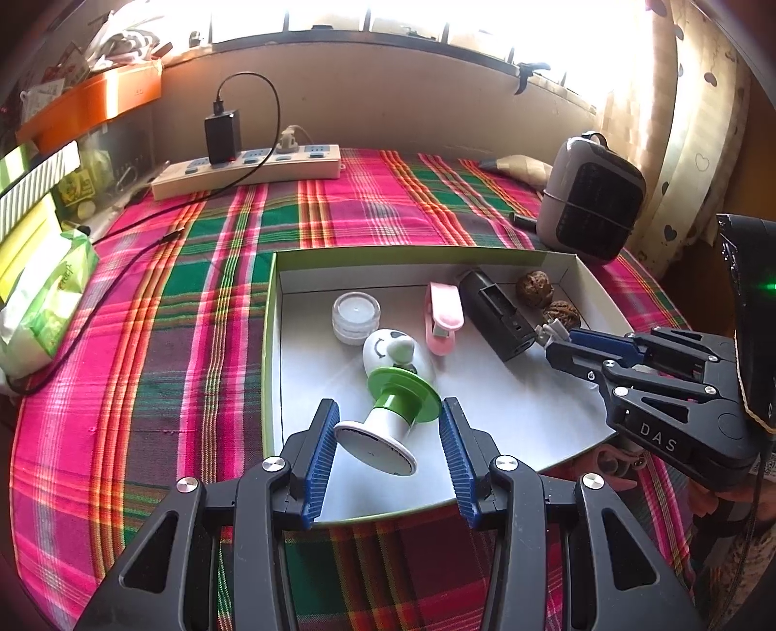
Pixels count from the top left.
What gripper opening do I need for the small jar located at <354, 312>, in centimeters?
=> about 2.6 cm
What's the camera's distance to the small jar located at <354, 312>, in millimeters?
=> about 164 mm
